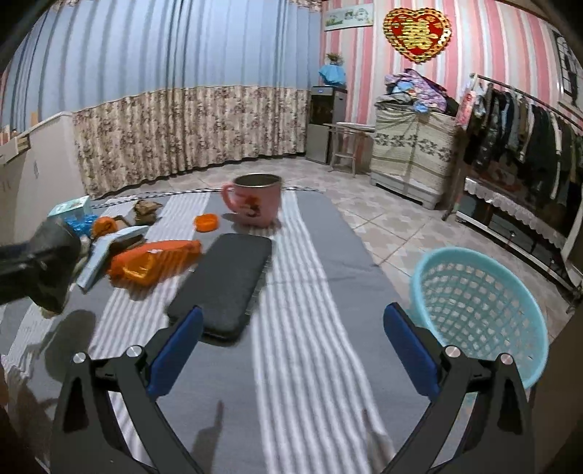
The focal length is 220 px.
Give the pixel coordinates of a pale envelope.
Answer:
(98, 255)

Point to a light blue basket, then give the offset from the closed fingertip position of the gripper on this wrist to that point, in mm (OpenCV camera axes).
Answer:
[477, 313], offset (332, 97, 155)

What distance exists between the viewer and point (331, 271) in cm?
26.5

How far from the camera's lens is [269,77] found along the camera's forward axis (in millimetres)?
2167

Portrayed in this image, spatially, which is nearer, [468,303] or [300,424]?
[300,424]

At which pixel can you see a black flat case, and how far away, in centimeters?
(226,280), 22.1 centimeters

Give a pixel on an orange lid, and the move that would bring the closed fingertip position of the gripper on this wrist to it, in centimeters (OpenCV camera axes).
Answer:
(205,221), offset (-14.1, -6.5, 21.5)

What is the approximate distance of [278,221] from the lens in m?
0.364

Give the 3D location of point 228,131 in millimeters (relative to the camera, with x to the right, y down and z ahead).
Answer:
(-731, -1222, 2279)

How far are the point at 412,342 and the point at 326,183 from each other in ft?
6.845

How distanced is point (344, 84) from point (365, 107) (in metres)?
0.412

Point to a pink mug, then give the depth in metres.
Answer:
[254,201], 0.312 metres

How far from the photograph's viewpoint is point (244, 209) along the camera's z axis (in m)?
0.322

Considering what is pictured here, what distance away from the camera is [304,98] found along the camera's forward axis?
255.7 cm

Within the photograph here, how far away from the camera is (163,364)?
0.202ft

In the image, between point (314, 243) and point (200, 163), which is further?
point (200, 163)

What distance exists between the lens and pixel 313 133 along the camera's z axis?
266.1 cm

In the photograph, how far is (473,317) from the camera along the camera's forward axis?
291 mm

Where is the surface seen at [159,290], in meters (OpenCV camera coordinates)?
(-0.151, 0.058, 0.218)

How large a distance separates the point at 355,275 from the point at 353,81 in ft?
9.489

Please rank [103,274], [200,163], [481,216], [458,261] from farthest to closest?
[200,163], [481,216], [458,261], [103,274]

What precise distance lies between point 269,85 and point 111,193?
2149mm
